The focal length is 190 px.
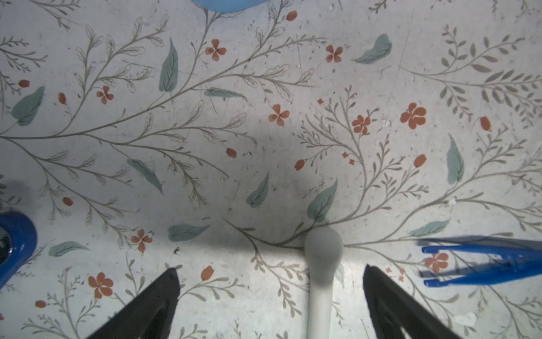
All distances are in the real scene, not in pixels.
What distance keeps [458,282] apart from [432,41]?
0.504 ft

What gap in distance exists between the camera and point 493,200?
13.1 cm

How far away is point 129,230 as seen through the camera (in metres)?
0.14

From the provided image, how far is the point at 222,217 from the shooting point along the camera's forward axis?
13.9 centimetres

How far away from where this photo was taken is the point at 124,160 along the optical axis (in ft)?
0.46

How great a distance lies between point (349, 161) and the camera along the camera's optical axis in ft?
0.44

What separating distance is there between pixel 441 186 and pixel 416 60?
83mm

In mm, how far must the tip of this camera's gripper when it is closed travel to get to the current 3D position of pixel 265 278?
50

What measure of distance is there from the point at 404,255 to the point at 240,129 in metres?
0.14

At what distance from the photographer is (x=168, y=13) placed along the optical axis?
0.14 m

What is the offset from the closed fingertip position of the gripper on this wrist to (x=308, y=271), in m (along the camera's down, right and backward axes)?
(0.018, 0.027, -0.043)

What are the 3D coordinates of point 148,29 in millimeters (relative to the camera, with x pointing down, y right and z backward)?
(-94, -88, -137)

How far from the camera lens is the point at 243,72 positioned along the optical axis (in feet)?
0.44

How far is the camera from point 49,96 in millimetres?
141

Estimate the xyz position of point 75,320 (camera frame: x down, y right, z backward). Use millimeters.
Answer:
(107, -150, -145)

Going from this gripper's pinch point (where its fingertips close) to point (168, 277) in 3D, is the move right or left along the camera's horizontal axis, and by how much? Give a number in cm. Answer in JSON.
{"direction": "left", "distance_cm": 4.6}

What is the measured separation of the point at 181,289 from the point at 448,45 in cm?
24.8

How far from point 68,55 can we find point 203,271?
179 mm

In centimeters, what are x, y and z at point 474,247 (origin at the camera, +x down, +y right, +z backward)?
(5.0, 13.9, -13.0)

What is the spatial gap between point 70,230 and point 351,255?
209mm

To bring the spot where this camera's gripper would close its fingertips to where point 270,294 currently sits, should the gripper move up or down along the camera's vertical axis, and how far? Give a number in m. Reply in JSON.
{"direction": "down", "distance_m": 0.034}

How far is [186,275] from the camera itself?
0.14 metres
